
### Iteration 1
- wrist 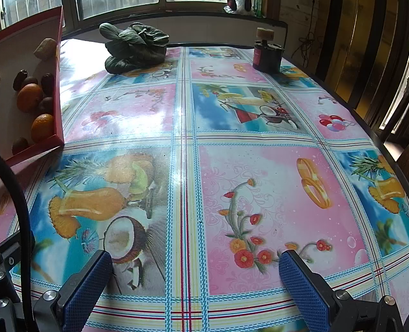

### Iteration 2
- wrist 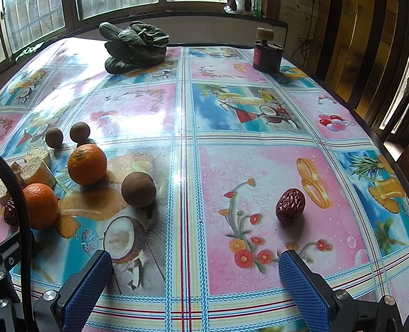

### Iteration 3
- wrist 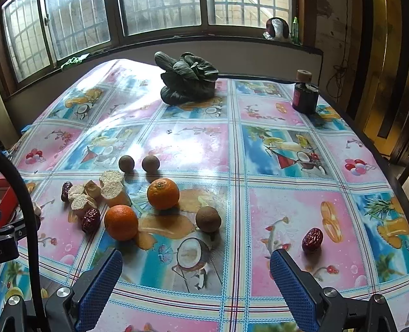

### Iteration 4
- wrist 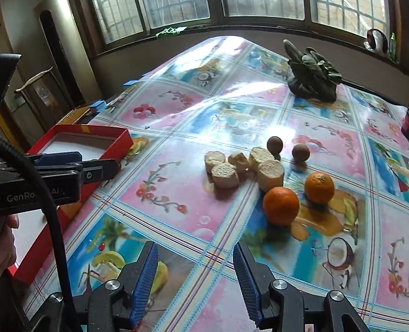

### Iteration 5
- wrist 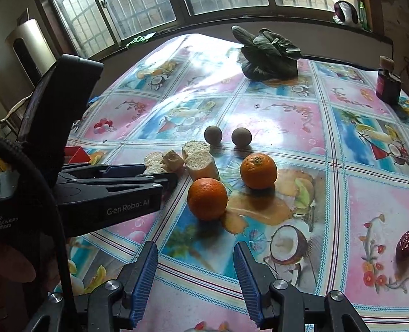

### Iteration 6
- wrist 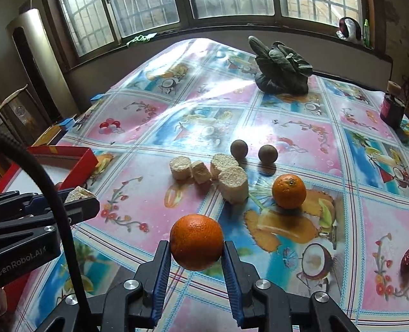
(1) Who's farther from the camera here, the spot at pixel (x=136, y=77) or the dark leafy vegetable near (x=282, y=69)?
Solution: The spot at pixel (x=136, y=77).
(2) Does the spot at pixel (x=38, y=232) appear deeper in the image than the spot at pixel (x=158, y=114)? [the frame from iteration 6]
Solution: No.
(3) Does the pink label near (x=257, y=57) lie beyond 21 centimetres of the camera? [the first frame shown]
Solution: Yes.
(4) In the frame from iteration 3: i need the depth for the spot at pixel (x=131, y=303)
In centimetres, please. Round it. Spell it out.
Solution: Thirteen centimetres.
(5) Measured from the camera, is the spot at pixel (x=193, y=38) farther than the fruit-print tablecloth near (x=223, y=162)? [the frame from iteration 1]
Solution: Yes.
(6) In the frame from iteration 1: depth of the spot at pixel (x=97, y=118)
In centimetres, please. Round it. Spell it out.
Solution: Twenty-one centimetres.
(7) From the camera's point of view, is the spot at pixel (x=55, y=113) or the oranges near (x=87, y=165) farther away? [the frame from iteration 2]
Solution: The spot at pixel (x=55, y=113).
